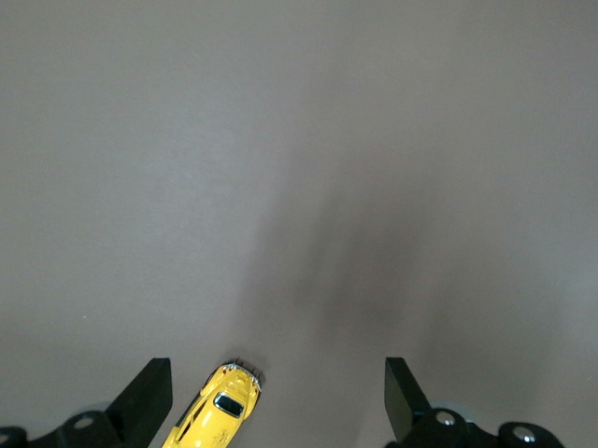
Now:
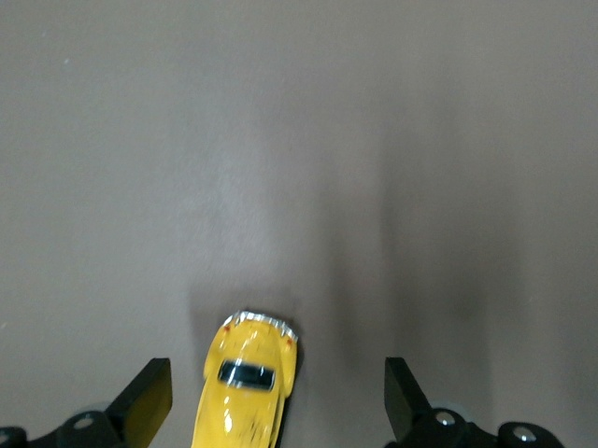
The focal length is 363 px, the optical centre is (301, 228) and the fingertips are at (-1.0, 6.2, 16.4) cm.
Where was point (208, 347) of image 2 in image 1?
[208, 377]
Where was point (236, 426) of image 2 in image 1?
[214, 431]
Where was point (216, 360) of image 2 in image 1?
[211, 388]
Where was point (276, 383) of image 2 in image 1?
[242, 414]
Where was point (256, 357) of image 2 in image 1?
[235, 394]
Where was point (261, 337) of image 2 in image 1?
[241, 382]
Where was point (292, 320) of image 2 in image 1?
[262, 372]
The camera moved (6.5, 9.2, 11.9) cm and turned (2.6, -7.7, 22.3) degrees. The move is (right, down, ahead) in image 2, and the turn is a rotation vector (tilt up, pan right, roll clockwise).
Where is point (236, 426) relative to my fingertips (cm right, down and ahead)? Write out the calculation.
In image 1: (214, 431)
Lens distortion: small
Corrected for the turn = (214, 431) rotated by (-2.6, 7.7, -22.3) degrees = (349, 460)
Parallax in x = 349 − 236 = 113 px
Pixels from centre = 349 − 301 = 48 px
Depth = (focal length × move right − pixels from centre × move ahead) / parallax = (363 × 6.5 − 48 × 11.9) / 113 = (2359.5 − 571.2) / 113 = 1788.3 / 113 = 15.8 cm
Right of the camera = (x − centre x) × depth / focal length = (236 − 301) × 15.8 / 363 = -2.8 cm
Down from the camera = (y − centre y) × depth / focal length = (426 − 228) × 15.8 / 363 = 8.6 cm
Offset = (right, down, depth) − fingertips = (-2.8, 8.6, 15.8) − (-1.0, 6.2, 16.4) = (-1.8, 2.4, -0.6) cm
Would the fingertips close on that exact spot? no
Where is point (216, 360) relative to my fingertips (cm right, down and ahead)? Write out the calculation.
In image 1: (211, 388)
Lens distortion: small
Corrected for the turn = (211, 388) rotated by (-2.6, 7.7, -22.3) degrees = (329, 419)
Parallax in x = 329 − 216 = 113 px
Pixels from centre = 329 − 301 = 28 px
Depth = (focal length × move right − pixels from centre × move ahead) / parallax = (363 × 6.5 − 28 × 11.9) / 113 = (2359.5 − 333.2) / 113 = 2026.3 / 113 = 17.9 cm
Right of the camera = (x − centre x) × depth / focal length = (216 − 301) × 17.9 / 363 = -4.2 cm
Down from the camera = (y − centre y) × depth / focal length = (360 − 228) × 17.9 / 363 = 6.5 cm
Offset = (right, down, depth) − fingertips = (-4.2, 6.5, 17.9) − (-1.0, 6.2, 16.4) = (-3.2, 0.3, 1.5) cm
Would the fingertips close on that exact spot? no
